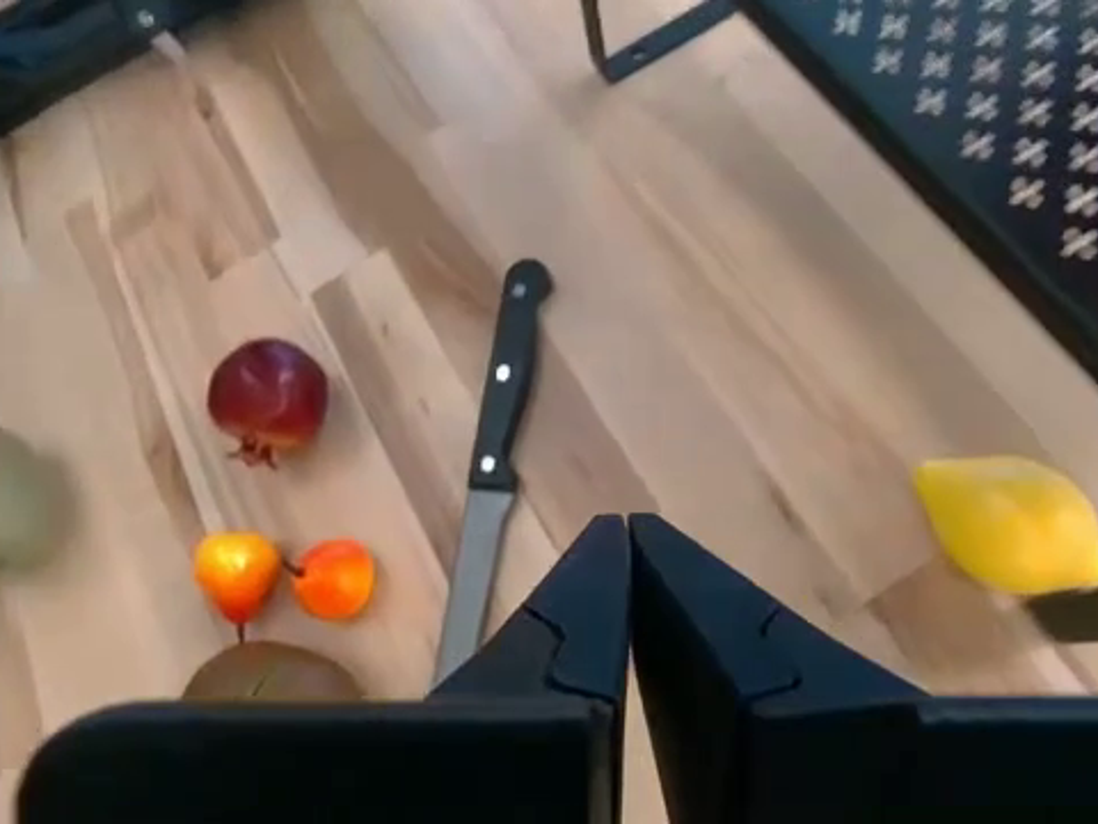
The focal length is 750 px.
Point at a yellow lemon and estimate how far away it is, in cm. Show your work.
Pixel: (1012, 513)
Opposite edges: (1008, 458), (1018, 594)
Size in the image = √((1018 - 1008)² + (594 - 458)²) = 136 px
Physical size ≈ 4.4 cm
Distance from the camera = focal length × physical size / size in the image = 750 × 4.4 / 136 = 24.3 cm
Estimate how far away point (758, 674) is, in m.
0.061
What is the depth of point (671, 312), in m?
0.322
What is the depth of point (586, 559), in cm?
8.7
